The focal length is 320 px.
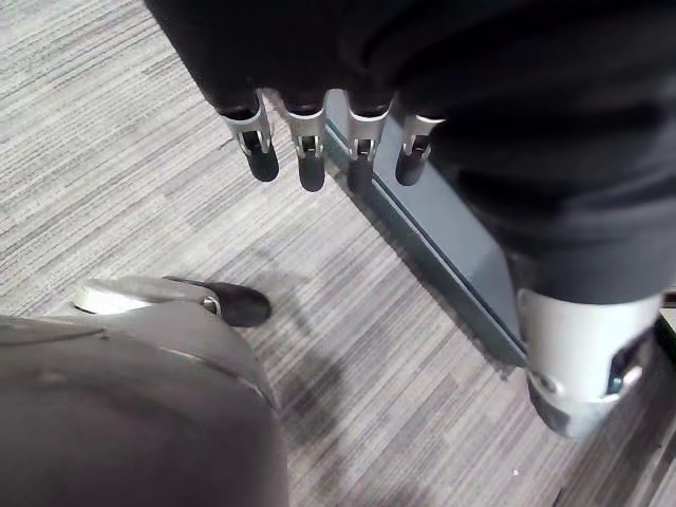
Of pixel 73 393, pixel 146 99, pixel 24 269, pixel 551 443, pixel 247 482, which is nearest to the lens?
pixel 73 393

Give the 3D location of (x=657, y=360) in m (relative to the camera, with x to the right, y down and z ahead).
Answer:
(0.724, 0.229, 0.749)

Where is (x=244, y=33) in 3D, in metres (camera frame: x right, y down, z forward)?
(-0.021, -0.048, 0.067)

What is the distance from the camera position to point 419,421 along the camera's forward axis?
59.6 centimetres

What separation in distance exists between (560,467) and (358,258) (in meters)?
0.587

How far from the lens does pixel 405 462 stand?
0.579 m

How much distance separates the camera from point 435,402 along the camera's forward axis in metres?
0.608

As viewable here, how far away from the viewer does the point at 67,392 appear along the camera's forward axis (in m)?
0.118

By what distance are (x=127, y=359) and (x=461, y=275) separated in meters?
0.443

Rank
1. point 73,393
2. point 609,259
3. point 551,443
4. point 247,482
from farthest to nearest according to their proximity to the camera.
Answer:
point 551,443
point 247,482
point 73,393
point 609,259

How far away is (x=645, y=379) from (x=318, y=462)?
758mm

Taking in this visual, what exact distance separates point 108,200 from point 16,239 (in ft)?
0.452

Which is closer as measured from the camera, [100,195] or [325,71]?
[325,71]

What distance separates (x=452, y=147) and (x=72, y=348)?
18.1cm

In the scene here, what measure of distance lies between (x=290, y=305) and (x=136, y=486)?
468 mm

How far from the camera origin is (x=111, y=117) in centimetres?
54.3

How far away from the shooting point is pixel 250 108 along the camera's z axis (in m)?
0.106

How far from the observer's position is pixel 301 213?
59.9 centimetres

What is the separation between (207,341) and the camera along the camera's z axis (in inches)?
9.74

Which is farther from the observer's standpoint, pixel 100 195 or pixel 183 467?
pixel 100 195

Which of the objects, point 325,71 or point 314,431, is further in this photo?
point 314,431

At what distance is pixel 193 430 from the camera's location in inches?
5.70

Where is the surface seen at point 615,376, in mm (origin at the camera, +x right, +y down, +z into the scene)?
(70, 30, 85)
